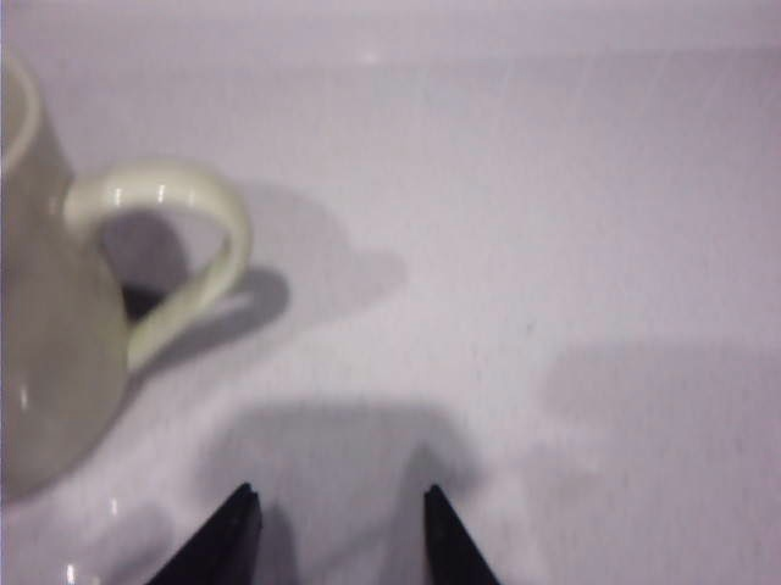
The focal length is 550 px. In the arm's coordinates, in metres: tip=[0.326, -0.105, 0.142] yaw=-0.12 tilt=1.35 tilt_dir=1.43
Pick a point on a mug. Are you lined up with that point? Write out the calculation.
Mug: pixel (71, 346)
Where the gripper would land if it went straight down: below the image
Error right in the image ≈ -0.070 m
Error up in the image ≈ 0.043 m
Image right, in the arm's axes = (cos(yaw), sin(yaw)) = (cos(-0.12), sin(-0.12)) = (0.993, -0.120)
Image up, in the arm's axes = (-sin(yaw), cos(yaw)) = (0.120, 0.993)
Move = error right × image right + error up × image up = -0.070 × (0.993, -0.120) + 0.043 × (0.120, 0.993) = (-0.064, 0.051) m
Goal = tip + move = (0.326, -0.105) + (-0.064, 0.051) = (0.262, -0.054) m
Length of the move = √((-0.064)² + 0.051²) = 0.082 m
Lined up (within 0.02 m)? 0.082 ≥ 0.02, so no
